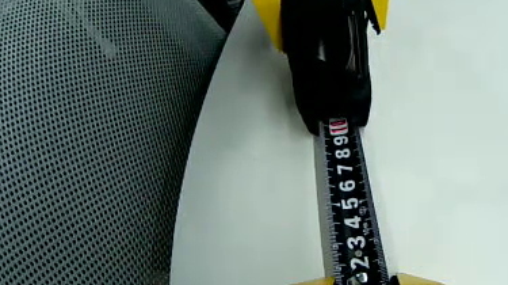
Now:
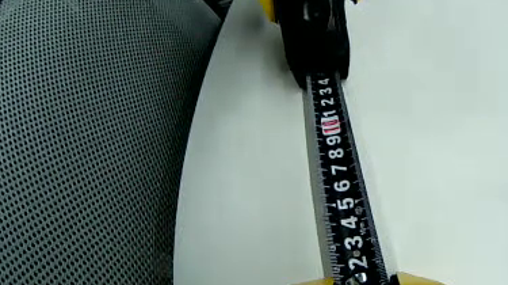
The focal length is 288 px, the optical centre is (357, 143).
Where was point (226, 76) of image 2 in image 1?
[229, 101]
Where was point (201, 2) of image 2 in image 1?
[204, 13]
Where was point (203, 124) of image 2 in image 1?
[201, 157]
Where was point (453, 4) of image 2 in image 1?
[479, 30]
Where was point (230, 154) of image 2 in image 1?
[230, 198]
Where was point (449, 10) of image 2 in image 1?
[475, 36]
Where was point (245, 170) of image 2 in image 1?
[246, 220]
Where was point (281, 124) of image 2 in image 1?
[286, 167]
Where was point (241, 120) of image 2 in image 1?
[243, 157]
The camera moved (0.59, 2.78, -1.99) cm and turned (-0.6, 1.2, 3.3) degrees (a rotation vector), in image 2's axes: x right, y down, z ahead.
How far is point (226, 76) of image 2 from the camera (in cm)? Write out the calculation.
In image 1: (229, 101)
Lens distortion: too large to triangulate
Depth ≈ 22.0 cm
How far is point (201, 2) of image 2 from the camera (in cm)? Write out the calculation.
In image 1: (204, 13)
Lens distortion: too large to triangulate
Depth ≈ 26.8 cm
